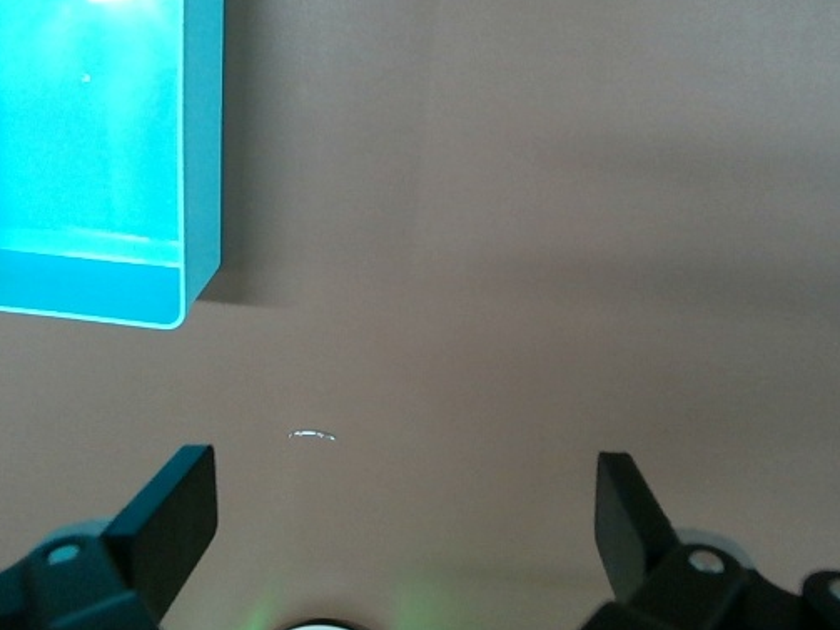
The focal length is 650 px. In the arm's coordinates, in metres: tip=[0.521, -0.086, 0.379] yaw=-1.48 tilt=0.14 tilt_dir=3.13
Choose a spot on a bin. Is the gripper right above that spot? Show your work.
Bin: at (202, 86)
Going straight down, the gripper lands at: (441, 211)
Offset right in the image ≈ -0.168 m
Offset up in the image ≈ 0.106 m
Image right, in the arm's axes = (cos(yaw), sin(yaw)) = (cos(-1.48), sin(-1.48)) = (0.091, -0.996)
Image up, in the arm's axes = (-sin(yaw), cos(yaw)) = (0.996, 0.091)
Move = offset right × image right + offset up × image up = -0.168 × (0.091, -0.996) + 0.106 × (0.996, 0.091) = (0.090, 0.177) m
New position = tip + move = (0.521, -0.086) + (0.090, 0.177) = (0.611, 0.091) m
Distance to move = √(0.090² + 0.177²) = 0.199 m
Lined up (within 0.02 m)? 0.199 ≥ 0.02, so no
